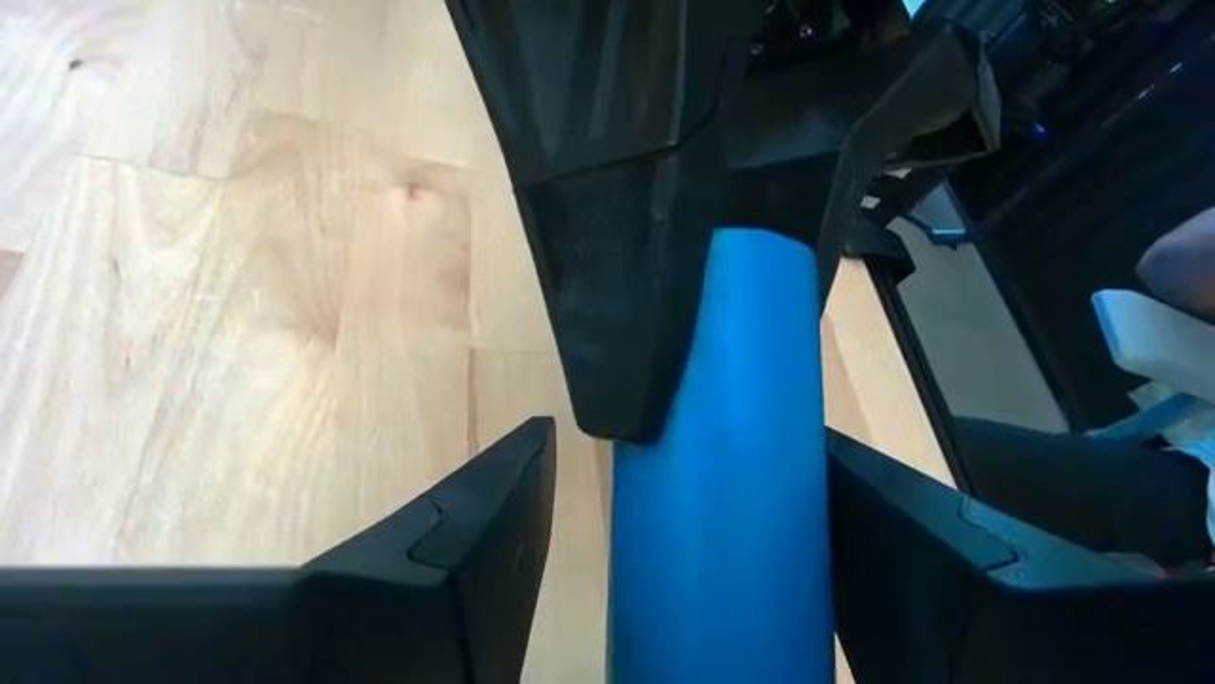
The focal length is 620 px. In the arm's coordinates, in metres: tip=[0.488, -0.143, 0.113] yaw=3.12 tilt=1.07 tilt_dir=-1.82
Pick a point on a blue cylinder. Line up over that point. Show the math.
Blue cylinder: pixel (724, 618)
Where the gripper would land: (510, 615)
Error right in the picture ≈ -0.005 m (measured parallel to the ground, though from here the point appears right of the landing spot)
Error up in the picture ≈ -0.033 m
Picture right, in the arm's axes = (cos(yaw), sin(yaw)) = (cos(3.12), sin(3.12)) = (-1.000, 0.022)
Picture up, in the arm's axes = (-sin(yaw), cos(yaw)) = (-0.022, -1.000)
Move = error right · picture right + error up · picture up = -0.005 · (-1.000, 0.022) + (-0.033) · (-0.022, -1.000) = (0.006, 0.033) m
Target = tip + move = (0.488, -0.143) + (0.006, 0.033) = (0.494, -0.110) m
Length of the move = √(0.006² + 0.033²) = 0.034 m
Lined up before moving (within 0.02 m)? 0.034 ≥ 0.02, so no
